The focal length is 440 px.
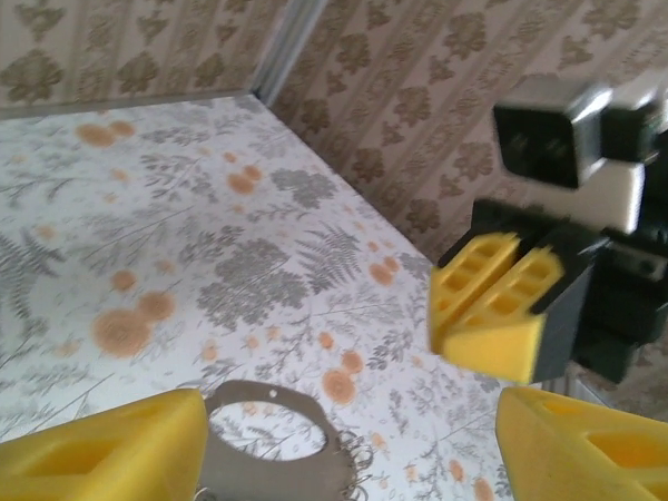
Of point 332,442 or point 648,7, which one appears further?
point 648,7

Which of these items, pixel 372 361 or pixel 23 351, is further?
pixel 372 361

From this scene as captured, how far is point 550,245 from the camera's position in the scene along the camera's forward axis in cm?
19.2

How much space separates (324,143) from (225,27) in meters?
0.270

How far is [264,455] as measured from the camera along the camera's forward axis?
374mm

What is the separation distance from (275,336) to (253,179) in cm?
25.8

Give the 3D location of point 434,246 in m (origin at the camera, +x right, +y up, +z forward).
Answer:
(0.190, 0.007, 0.813)

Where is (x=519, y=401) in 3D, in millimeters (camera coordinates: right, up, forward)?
(36, -29, 82)

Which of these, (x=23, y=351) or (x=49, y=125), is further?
(x=49, y=125)

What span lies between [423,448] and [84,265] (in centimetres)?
39.1

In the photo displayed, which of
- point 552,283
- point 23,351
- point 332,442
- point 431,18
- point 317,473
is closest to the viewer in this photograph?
point 552,283

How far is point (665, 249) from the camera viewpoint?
181mm

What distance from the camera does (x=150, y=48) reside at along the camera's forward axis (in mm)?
591

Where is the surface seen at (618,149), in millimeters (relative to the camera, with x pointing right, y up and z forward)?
(118, 42, 175)

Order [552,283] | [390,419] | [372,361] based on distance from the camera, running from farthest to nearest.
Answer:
1. [372,361]
2. [390,419]
3. [552,283]

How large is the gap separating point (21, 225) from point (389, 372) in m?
0.406

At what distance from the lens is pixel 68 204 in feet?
1.429

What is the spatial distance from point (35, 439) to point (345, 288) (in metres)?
0.512

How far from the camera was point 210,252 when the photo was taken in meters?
0.495

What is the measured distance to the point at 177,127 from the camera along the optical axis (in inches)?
24.22

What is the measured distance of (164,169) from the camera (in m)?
0.542

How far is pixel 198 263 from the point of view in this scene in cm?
47.4

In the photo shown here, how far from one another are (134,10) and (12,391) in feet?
1.472
